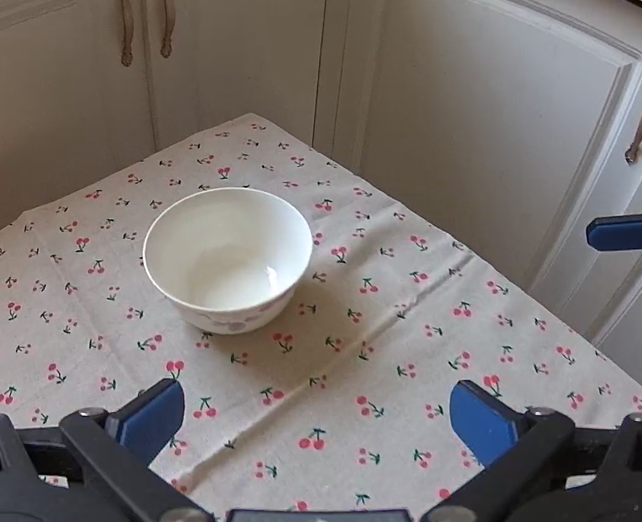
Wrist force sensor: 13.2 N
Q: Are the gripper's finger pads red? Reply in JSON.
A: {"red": false, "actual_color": "blue"}
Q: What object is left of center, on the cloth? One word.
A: Bowl
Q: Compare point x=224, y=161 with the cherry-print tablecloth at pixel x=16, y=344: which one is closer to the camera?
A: cherry-print tablecloth at pixel x=16, y=344
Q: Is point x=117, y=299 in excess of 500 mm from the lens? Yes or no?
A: No
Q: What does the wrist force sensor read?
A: 13.2 N
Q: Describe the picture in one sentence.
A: An empty white bowl sits on a cherry-patterned cloth in front of pale cabinet doors, with a gripper's blue-padded fingers in the foreground.
